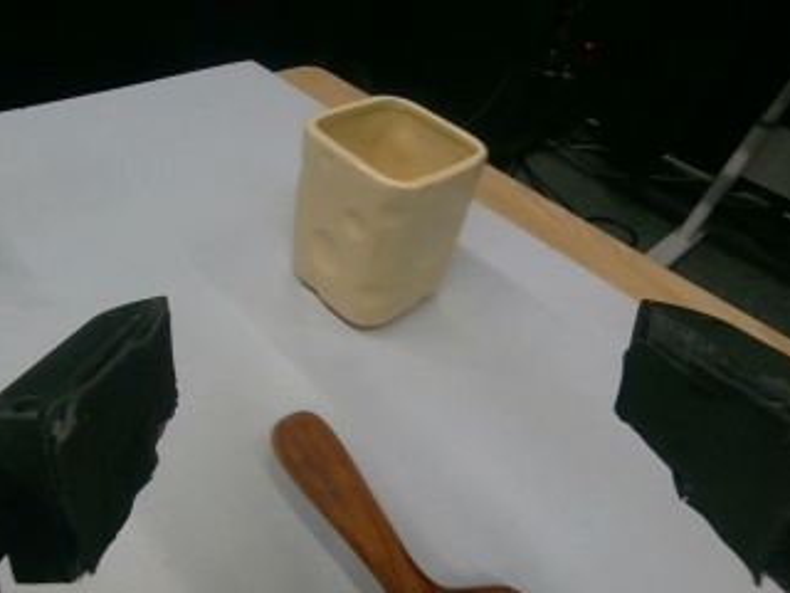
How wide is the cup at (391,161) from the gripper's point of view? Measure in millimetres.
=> 97 millimetres.
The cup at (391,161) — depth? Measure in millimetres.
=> 342 millimetres.
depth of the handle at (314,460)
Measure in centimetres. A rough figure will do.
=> 25 centimetres.
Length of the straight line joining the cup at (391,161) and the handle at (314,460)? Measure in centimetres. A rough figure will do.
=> 19 centimetres.
